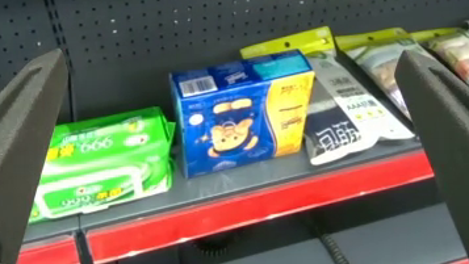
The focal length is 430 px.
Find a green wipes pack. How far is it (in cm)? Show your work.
Location: (107, 168)
Opposite edges: (91, 120), (108, 205)
Apparent span = √((108 − 91)² + (205 − 120)²) = 87 px
Physical span ≈ 10.1 cm
Depth = focal length × physical span ÷ apparent span = 430 × 10.1 ÷ 87 = 49.9 cm
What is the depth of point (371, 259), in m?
0.87
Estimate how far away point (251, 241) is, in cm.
88.7
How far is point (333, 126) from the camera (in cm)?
56.2
